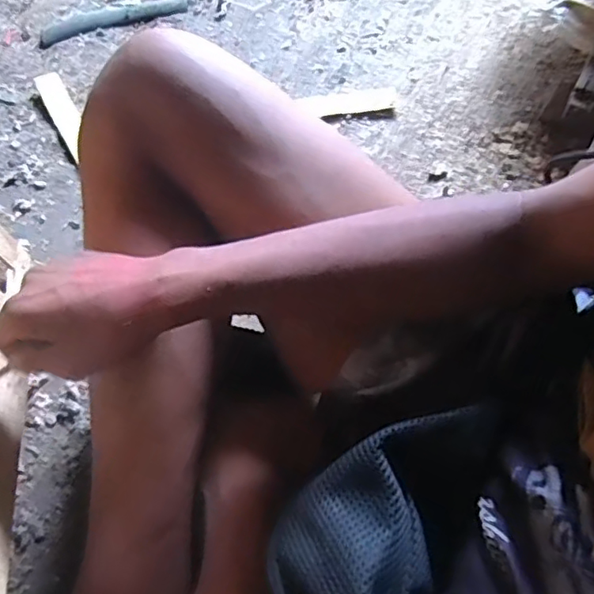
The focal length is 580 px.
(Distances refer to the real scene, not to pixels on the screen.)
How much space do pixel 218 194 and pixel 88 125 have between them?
0.11 metres

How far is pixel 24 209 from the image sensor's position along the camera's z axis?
0.61m

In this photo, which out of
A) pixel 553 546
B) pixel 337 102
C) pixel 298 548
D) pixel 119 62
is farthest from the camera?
pixel 337 102

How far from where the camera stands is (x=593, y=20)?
607 mm

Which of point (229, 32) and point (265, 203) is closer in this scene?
point (265, 203)

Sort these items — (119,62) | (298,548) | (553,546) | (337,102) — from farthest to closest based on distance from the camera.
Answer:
(337,102) → (119,62) → (298,548) → (553,546)

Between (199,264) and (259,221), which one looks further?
(259,221)

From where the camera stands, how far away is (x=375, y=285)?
0.36 metres

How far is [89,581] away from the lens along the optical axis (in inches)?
15.15

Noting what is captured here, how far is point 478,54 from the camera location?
713 mm

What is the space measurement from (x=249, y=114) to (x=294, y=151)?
0.04 meters

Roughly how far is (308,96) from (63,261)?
0.41 metres

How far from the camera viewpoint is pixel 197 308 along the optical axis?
35.2cm

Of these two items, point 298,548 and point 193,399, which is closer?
point 298,548

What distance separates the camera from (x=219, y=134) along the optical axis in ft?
1.31

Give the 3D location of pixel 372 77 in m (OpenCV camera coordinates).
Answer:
(0.091, -0.263, 0.692)

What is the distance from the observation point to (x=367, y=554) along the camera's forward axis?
33.1cm

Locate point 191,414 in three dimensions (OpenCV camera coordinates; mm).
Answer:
(-75, 83, 417)

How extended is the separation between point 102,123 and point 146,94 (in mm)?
39

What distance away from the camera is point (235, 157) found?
0.41 meters

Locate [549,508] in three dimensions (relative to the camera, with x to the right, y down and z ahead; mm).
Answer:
(128, 107, 321)

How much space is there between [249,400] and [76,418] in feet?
0.69

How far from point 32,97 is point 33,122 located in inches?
1.51
